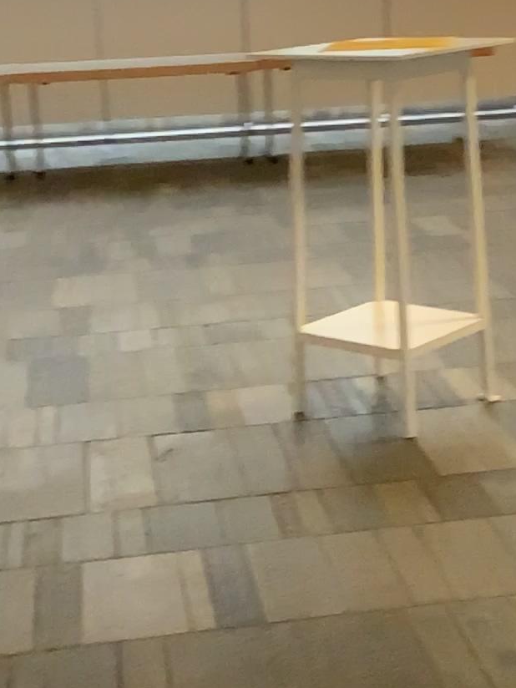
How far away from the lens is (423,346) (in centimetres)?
495

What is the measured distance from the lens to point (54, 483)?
3.99 m

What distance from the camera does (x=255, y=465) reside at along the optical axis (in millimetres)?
4032

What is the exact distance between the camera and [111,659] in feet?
9.67

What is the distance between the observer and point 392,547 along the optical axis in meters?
3.41

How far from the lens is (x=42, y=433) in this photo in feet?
14.5

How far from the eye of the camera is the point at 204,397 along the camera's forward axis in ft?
15.3

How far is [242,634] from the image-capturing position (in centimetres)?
302

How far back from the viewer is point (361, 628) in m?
3.01
